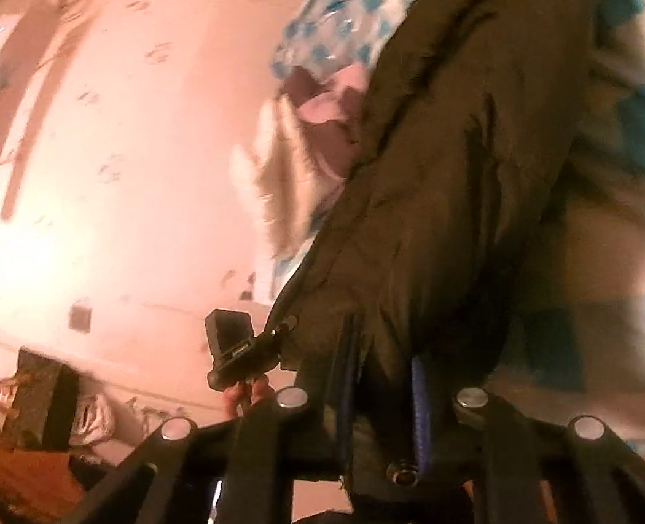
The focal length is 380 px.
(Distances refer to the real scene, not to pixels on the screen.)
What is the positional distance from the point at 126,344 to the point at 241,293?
17.53 inches

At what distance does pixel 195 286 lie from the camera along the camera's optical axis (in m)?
1.192

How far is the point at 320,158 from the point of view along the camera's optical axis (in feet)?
2.830

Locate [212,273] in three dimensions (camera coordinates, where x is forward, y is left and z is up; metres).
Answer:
(1.205, 0.362, -0.039)

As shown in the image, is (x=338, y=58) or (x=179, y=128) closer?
(x=338, y=58)

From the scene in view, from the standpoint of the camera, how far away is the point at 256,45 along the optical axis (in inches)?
52.14

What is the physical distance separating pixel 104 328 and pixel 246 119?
0.887 m

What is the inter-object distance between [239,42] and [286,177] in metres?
0.854

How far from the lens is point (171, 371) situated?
1148 millimetres

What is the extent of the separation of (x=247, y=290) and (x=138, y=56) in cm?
103.9

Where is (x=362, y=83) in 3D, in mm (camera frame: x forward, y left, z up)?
(865, -89, 441)

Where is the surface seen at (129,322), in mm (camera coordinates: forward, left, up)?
(1143, 650, -209)

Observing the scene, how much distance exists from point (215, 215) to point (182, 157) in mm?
248

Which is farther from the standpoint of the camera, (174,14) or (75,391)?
(174,14)

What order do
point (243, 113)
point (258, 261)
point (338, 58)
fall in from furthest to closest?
1. point (243, 113)
2. point (258, 261)
3. point (338, 58)

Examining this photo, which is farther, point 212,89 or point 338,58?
point 212,89

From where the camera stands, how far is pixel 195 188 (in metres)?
1.229

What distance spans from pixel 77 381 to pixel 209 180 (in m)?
0.858

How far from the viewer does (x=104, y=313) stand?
3.703 ft

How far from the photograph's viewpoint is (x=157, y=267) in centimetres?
118.0

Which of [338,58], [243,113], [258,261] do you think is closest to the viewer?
[338,58]

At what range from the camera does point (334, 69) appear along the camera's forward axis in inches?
36.99

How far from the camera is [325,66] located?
0.951m
